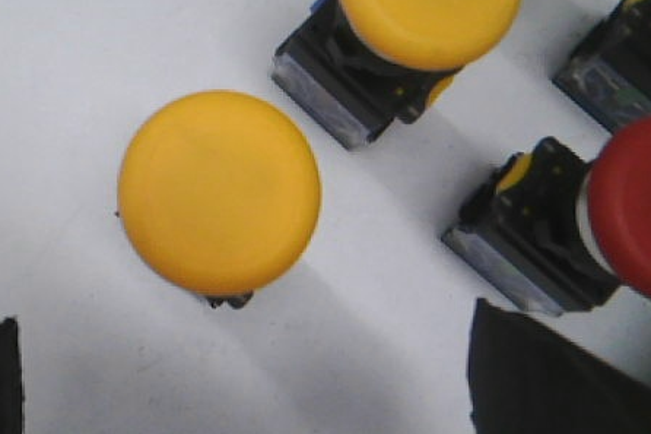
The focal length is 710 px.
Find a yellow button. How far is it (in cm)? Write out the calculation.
Location: (219, 189)
Opposite edges: (129, 147), (310, 237)
Size in pixels = √((310 - 129)² + (237 - 147)²) = 202 px
Physical size ≈ 3.7 cm
Depth = focal length × physical size / size in pixels = 710 × 3.7 / 202 = 13.0 cm
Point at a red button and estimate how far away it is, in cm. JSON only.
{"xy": [650, 174], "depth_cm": 14.1}
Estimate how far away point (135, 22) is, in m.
0.210
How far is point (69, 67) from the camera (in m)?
0.206
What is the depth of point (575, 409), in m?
0.087
